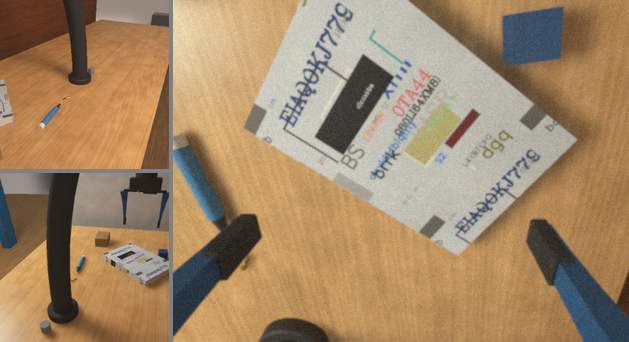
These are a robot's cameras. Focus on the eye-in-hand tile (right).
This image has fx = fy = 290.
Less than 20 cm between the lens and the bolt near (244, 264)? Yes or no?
no
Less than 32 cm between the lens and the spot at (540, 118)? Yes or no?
yes
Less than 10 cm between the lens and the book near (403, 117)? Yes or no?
no
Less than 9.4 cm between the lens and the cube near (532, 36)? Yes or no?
no
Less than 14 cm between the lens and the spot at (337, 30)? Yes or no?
no
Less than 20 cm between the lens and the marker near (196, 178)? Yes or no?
no
